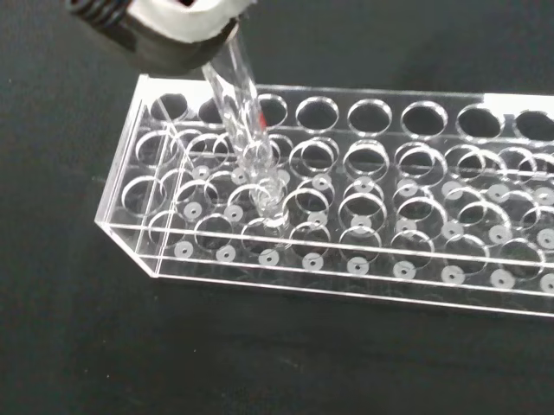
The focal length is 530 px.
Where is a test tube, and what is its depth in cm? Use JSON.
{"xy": [228, 73], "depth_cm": 17.4}
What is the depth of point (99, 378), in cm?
27.0
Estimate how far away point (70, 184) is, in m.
0.323
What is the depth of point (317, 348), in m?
0.265
